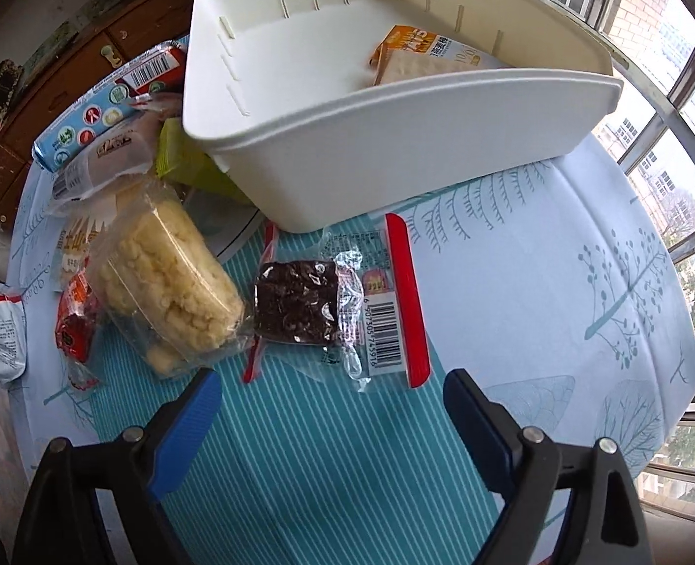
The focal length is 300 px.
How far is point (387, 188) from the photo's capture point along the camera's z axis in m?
0.137

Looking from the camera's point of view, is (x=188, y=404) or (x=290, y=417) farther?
(x=290, y=417)

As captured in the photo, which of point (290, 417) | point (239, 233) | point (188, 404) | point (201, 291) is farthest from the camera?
point (239, 233)

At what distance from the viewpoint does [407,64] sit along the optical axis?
0.161 meters

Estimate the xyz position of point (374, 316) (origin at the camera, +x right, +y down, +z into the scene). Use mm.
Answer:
(13, 16, 143)

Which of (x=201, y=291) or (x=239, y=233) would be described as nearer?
(x=201, y=291)

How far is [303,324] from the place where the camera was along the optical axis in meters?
0.129

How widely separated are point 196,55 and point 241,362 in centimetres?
16.0

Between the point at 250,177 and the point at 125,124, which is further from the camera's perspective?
the point at 125,124

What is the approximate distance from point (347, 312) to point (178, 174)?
104 millimetres

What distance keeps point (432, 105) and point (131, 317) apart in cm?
15.0

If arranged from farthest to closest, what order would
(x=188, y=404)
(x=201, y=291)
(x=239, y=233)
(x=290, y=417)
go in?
(x=239, y=233)
(x=290, y=417)
(x=201, y=291)
(x=188, y=404)

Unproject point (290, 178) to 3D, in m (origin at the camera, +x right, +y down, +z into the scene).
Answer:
(-0.020, -0.038, 0.104)

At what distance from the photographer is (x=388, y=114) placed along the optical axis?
8.6 cm

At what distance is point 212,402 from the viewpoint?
0.329 feet

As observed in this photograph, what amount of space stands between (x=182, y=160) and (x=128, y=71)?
4.92 inches

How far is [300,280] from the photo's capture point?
0.134 m

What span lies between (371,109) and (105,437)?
0.788 feet

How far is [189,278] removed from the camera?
0.108 m

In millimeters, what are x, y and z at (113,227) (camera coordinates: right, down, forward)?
(-104, -25, 103)

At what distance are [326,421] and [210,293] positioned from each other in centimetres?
8.0

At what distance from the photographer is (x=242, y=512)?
0.120 meters

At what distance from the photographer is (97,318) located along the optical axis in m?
0.118
